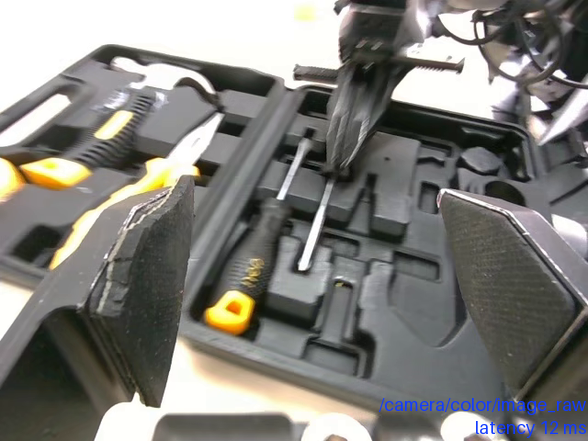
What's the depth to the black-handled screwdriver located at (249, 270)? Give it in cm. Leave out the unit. 18.6
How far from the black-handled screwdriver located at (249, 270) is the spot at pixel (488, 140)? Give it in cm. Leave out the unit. 21.1
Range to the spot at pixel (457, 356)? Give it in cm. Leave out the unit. 16.3
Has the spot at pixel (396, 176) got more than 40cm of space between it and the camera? No.
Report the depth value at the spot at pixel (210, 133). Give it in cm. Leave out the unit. 25.8
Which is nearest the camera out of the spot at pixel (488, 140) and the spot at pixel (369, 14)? spot at pixel (369, 14)
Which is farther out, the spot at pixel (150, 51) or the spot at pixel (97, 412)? spot at pixel (150, 51)
